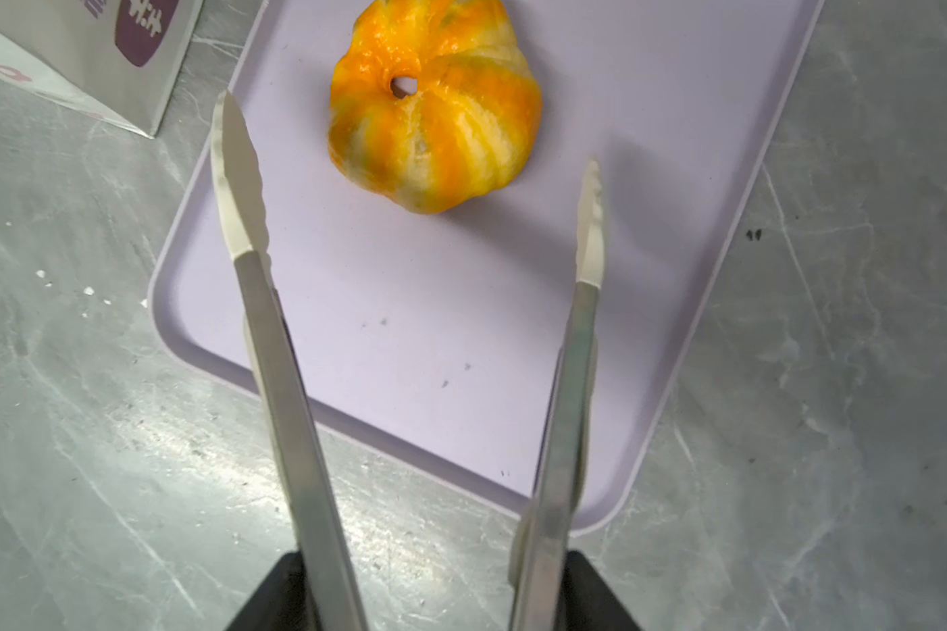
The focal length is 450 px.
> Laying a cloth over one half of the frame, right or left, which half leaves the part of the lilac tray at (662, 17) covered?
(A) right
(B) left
A
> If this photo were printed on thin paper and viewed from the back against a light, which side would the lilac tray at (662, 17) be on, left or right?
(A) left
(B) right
A
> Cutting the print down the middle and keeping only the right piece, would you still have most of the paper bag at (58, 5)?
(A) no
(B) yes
A
